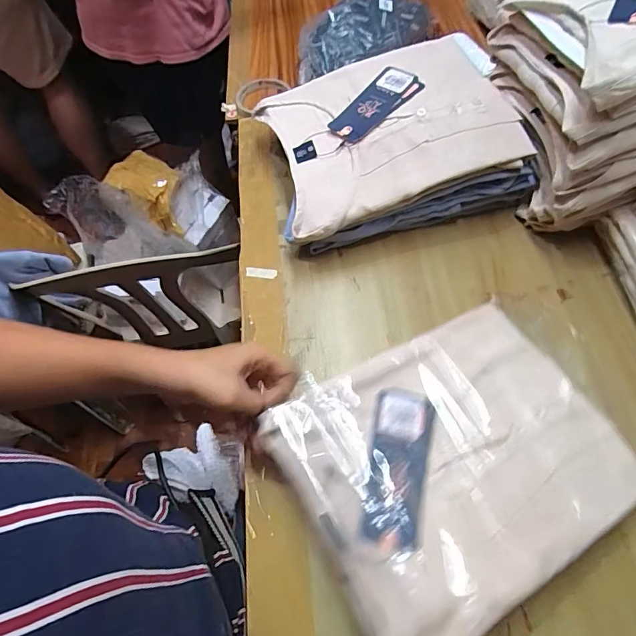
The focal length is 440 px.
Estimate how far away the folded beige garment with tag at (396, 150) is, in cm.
50.1
